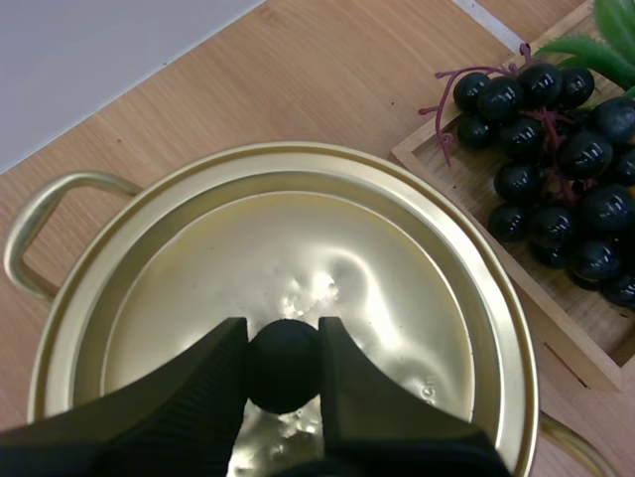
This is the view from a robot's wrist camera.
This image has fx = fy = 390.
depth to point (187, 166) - 151 millimeters
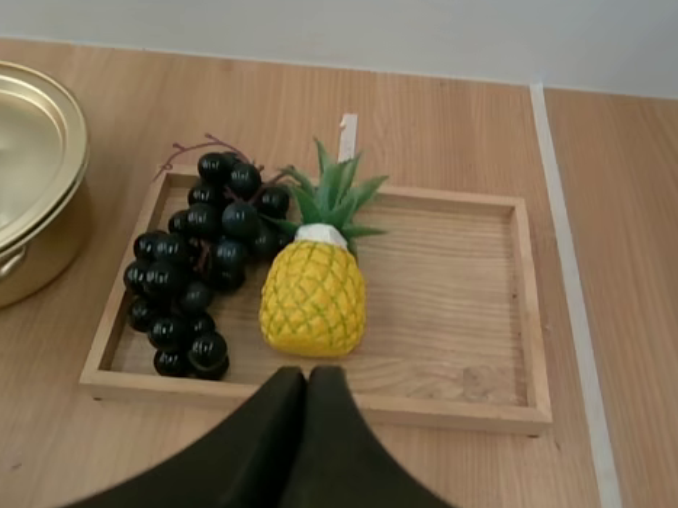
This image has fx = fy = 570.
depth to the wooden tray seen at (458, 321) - 356 millimeters
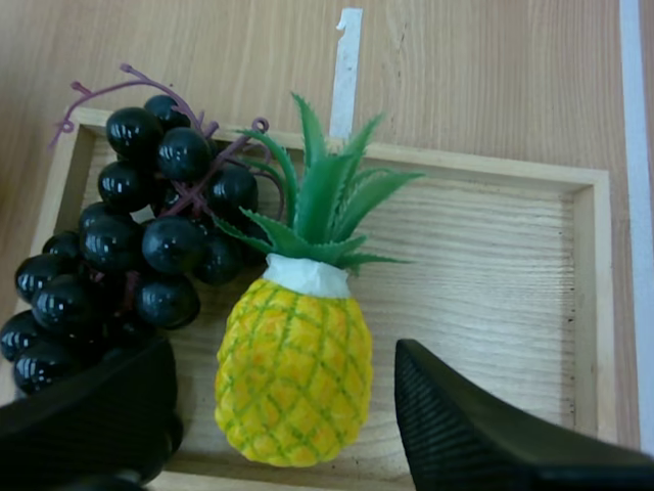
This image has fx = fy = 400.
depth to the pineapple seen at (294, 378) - 128 millimeters
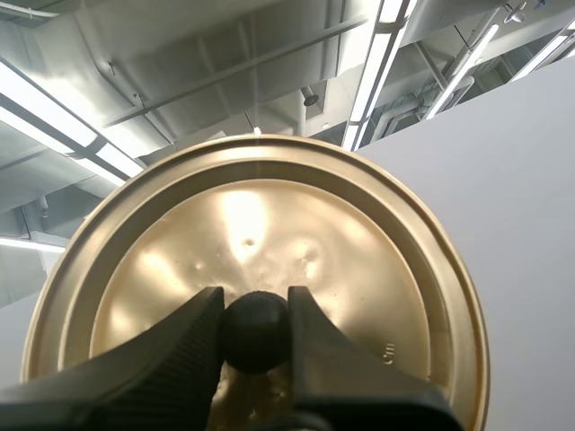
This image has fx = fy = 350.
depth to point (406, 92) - 2709 millimeters
